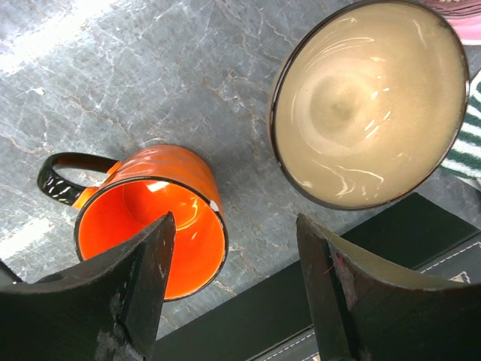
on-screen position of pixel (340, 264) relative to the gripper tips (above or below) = below
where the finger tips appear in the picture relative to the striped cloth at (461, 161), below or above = below
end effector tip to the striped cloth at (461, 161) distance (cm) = 21
